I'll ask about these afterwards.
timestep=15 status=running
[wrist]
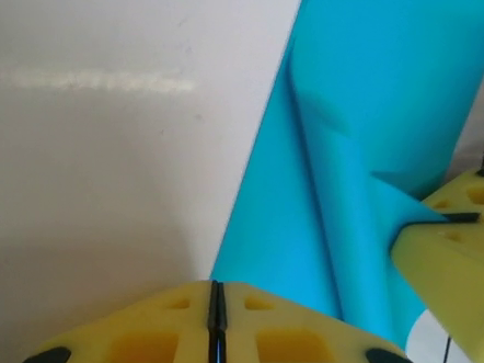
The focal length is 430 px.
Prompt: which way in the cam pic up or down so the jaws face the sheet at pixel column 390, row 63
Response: up

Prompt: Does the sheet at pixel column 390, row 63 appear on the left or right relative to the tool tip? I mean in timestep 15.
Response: right

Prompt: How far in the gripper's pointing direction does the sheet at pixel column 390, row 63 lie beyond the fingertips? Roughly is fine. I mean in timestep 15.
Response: 55 mm

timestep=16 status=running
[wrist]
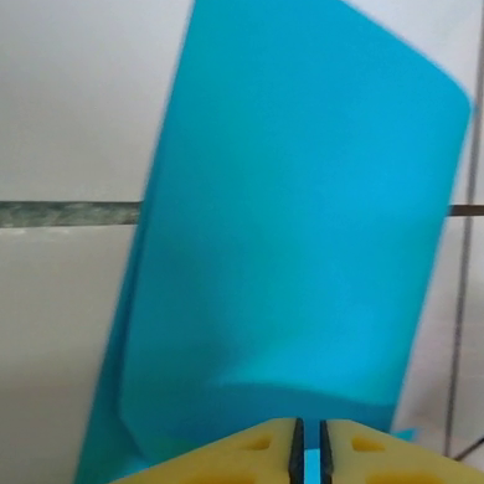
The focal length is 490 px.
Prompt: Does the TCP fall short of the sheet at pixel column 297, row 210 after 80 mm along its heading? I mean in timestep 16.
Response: no

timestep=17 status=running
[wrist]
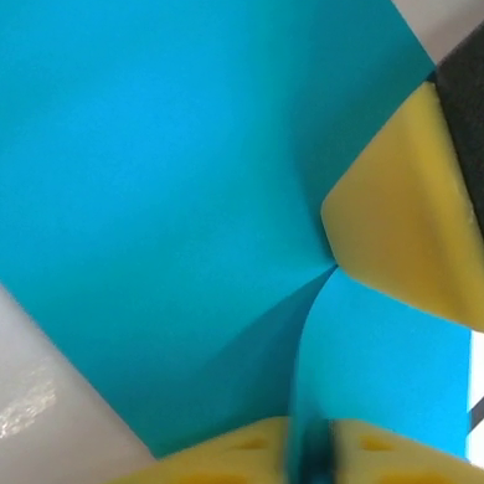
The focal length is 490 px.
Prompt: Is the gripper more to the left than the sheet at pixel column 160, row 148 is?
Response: no

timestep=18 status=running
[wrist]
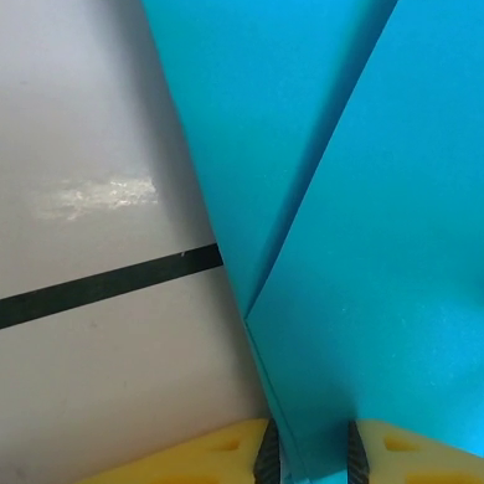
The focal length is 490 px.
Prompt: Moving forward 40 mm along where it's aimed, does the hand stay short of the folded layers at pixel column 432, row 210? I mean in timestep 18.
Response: no

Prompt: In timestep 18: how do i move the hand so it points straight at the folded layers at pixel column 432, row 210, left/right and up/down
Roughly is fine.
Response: 24 mm right, 37 mm up

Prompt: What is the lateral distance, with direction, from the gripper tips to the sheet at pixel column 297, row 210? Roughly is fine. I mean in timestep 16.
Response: 4 mm left

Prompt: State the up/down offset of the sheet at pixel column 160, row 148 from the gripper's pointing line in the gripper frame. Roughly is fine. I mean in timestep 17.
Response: 51 mm up

